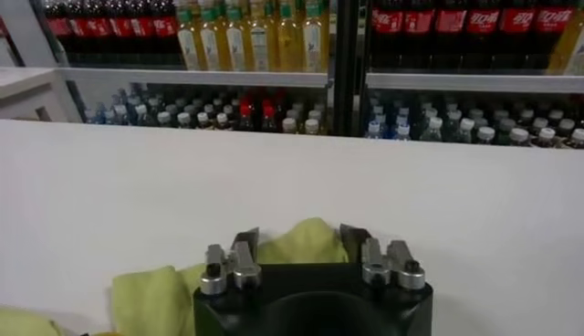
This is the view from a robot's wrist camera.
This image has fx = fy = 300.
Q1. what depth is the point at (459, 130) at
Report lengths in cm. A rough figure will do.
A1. The distance between the lens and the point at (459, 130) is 82 cm.

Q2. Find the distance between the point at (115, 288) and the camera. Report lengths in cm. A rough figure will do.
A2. The depth of the point at (115, 288) is 19 cm.

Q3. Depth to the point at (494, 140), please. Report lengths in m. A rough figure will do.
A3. The point at (494, 140) appears at a camera distance of 0.84 m.

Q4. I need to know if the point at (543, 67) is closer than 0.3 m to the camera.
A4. no

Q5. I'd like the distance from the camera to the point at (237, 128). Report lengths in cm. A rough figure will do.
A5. Measured from the camera, the point at (237, 128) is 96 cm away.

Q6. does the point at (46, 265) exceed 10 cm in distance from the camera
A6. yes

